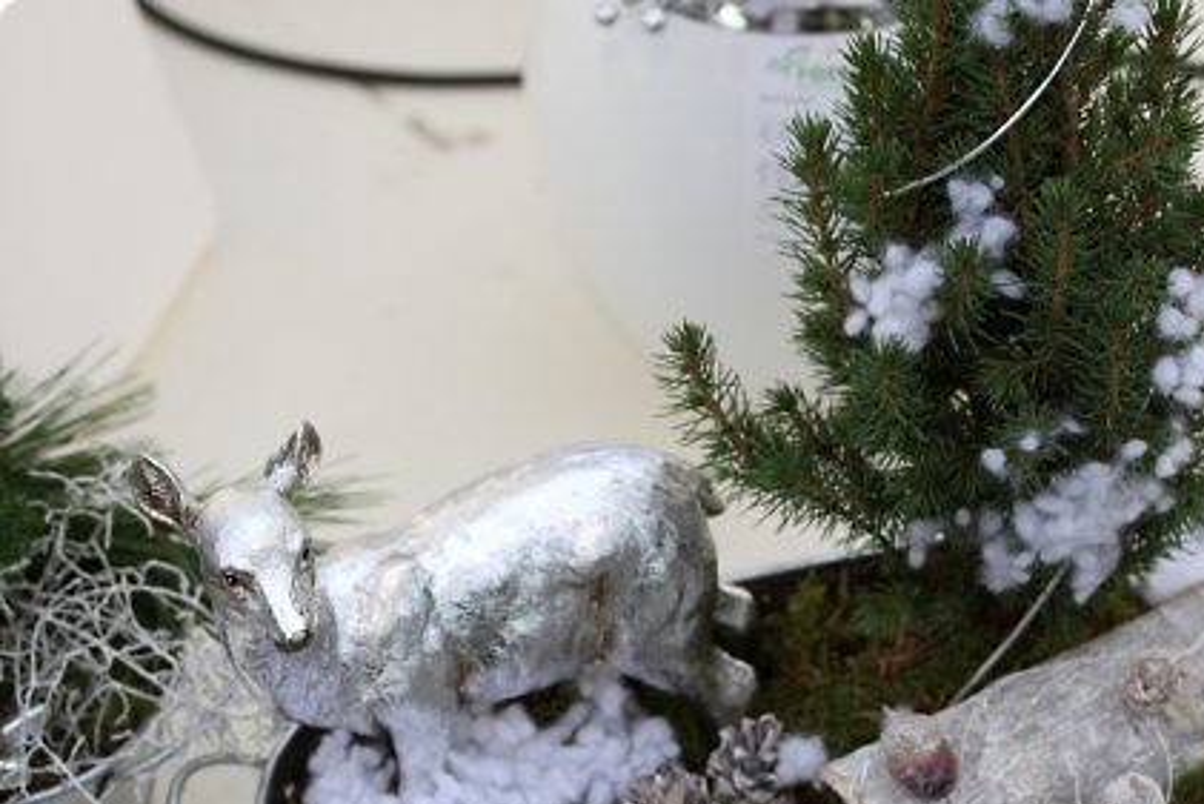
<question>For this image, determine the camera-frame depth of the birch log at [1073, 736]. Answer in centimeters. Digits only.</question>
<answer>82.1</answer>
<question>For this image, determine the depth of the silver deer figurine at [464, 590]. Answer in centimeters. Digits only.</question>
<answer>78.2</answer>
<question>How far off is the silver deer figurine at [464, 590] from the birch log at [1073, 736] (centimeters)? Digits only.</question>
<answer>19.1</answer>
